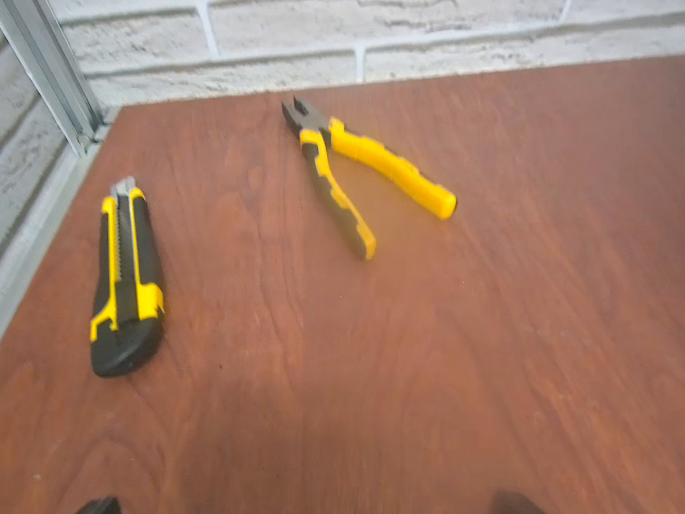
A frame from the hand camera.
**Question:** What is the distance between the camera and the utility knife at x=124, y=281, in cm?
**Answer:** 22.5 centimetres

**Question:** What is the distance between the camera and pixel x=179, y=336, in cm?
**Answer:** 22.1 centimetres

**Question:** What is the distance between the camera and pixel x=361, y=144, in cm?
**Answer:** 30.3 centimetres

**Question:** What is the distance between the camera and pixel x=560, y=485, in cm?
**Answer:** 17.2 centimetres

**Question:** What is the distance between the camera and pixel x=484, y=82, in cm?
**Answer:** 38.6 centimetres

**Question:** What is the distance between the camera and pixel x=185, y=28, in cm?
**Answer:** 37.3 centimetres

